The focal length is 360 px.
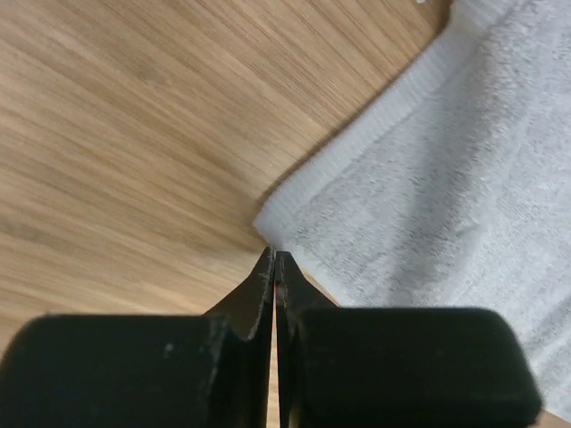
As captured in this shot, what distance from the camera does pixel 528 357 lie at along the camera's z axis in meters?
0.268

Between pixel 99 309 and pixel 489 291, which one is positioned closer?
pixel 99 309

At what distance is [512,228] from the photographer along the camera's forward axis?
0.648ft

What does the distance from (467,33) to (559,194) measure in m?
0.119

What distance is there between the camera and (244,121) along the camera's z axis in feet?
0.418

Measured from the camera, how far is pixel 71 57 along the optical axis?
0.338 feet

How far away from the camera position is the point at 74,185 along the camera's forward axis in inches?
4.68

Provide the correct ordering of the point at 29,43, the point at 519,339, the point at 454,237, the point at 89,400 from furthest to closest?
the point at 519,339, the point at 454,237, the point at 29,43, the point at 89,400

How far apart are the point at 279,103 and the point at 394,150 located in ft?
0.183

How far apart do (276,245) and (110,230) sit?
0.065 meters

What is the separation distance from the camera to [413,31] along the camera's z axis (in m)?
0.132

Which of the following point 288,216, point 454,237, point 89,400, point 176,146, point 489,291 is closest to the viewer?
point 89,400

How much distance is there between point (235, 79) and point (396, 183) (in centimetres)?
8.3

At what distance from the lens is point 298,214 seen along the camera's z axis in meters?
0.151

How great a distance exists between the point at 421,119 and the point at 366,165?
3.0 cm

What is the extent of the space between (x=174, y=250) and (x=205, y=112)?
55mm

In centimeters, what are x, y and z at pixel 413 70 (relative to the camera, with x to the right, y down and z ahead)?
(5.0, -5.6, 13.8)

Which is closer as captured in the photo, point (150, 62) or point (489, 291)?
point (150, 62)

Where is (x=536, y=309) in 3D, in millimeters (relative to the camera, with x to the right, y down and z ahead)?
(173, 66, 243)

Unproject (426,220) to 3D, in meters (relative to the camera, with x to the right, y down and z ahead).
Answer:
(0.069, 0.003, 0.172)

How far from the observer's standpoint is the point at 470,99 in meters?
0.149

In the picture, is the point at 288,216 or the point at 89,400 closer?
the point at 89,400

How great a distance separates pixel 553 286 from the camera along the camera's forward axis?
237 millimetres
